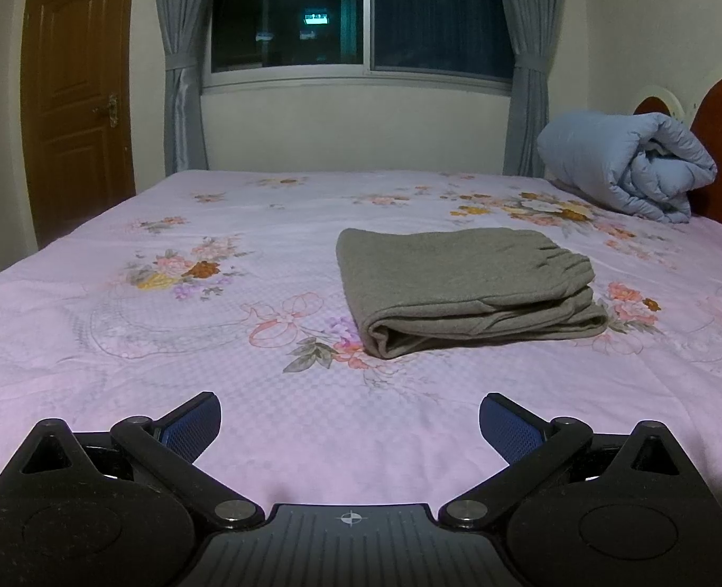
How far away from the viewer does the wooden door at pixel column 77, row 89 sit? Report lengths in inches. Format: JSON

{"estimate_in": 59.4}

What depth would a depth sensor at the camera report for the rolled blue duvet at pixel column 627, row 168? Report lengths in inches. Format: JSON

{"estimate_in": 35.6}

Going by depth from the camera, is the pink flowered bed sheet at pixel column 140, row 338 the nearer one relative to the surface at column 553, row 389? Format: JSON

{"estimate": false}

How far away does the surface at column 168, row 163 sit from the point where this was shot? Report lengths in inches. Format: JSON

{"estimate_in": 64.1}

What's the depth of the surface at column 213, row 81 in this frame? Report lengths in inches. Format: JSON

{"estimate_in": 65.4}

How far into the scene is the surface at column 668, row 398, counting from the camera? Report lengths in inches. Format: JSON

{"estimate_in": 10.6}

